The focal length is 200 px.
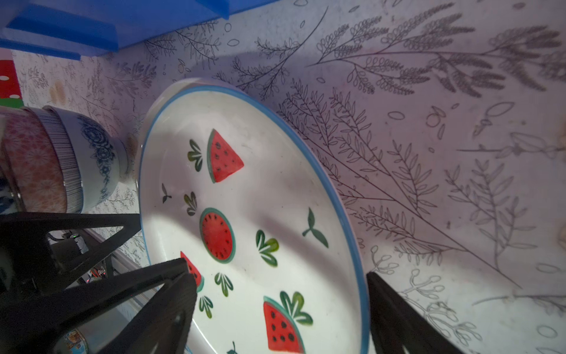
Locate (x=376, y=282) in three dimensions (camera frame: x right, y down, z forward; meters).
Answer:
(0.041, 0.044, 0.085)

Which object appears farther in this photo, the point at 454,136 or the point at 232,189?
the point at 232,189

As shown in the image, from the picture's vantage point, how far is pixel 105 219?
6.75 inches

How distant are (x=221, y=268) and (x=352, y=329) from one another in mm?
104

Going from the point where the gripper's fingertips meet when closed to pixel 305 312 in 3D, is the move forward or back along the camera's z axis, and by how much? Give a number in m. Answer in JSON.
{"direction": "forward", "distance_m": 0.024}

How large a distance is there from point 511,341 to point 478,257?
0.043m

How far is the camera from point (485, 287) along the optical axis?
0.335 feet

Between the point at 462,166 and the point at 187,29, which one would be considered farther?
the point at 187,29

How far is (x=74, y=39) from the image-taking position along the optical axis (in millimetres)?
167

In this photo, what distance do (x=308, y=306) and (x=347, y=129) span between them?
10.1 cm

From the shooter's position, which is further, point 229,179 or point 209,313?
point 209,313

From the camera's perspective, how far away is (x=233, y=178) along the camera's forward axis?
139mm

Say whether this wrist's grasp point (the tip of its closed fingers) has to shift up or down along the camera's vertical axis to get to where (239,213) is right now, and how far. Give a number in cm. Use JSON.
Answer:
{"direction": "up", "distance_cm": 2.3}

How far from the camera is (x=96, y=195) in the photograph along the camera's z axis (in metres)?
0.218

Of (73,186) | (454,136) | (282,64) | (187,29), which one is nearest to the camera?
(454,136)

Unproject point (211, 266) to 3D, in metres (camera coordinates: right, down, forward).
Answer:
(-0.057, 0.073, 0.164)

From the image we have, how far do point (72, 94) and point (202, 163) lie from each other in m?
0.330

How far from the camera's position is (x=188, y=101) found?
0.425 ft

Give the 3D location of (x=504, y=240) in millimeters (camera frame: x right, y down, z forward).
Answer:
(108, 30, 95)

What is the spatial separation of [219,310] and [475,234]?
7.01 inches

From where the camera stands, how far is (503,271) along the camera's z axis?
0.319 ft

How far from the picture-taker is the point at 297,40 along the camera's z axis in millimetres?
126

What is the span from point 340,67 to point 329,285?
115mm

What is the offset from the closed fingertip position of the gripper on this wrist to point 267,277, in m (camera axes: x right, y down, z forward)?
(-0.007, 0.016, 0.041)

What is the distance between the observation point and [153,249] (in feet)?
0.629

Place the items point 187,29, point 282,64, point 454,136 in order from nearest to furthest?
point 454,136, point 282,64, point 187,29

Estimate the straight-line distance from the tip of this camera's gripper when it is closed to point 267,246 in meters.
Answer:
0.038
